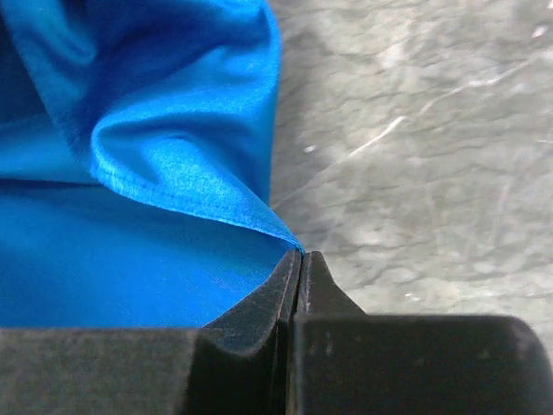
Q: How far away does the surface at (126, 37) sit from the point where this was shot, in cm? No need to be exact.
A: 21 centimetres.
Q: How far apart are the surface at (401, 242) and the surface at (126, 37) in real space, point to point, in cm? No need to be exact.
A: 17 centimetres.
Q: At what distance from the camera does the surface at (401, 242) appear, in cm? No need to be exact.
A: 19 centimetres.
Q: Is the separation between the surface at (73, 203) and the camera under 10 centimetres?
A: No.
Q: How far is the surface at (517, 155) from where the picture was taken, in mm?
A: 177 millimetres.
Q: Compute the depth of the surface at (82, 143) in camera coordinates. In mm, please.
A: 215 millimetres.
